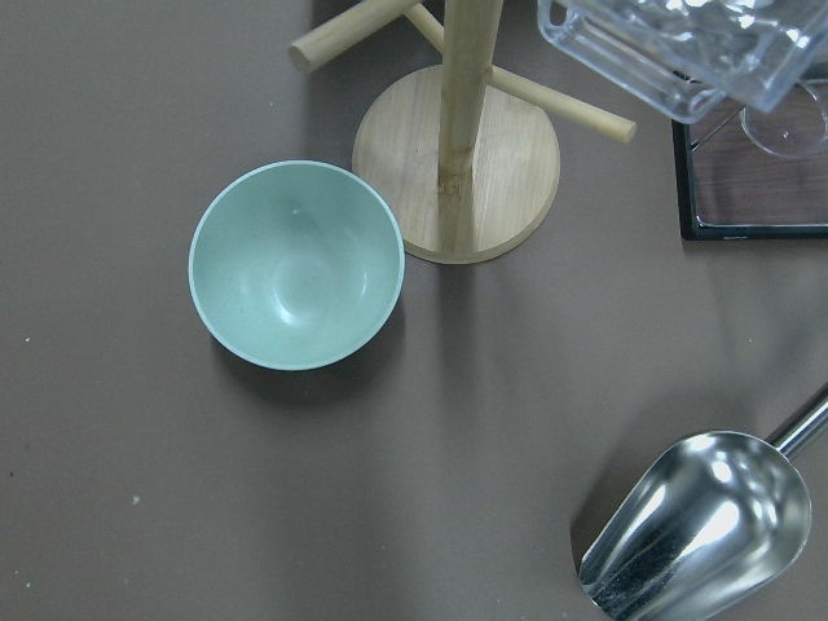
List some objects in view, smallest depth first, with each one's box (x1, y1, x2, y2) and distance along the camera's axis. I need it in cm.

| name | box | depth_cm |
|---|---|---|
| clear glass | [538, 0, 828, 123] | 16.7 |
| metal scoop | [578, 386, 828, 621] | 38.2 |
| wooden mug rack | [289, 0, 635, 264] | 39.6 |
| light green bowl | [189, 160, 404, 370] | 42.6 |
| black tray | [673, 101, 828, 241] | 43.7 |
| clear glass | [740, 80, 828, 159] | 44.4 |

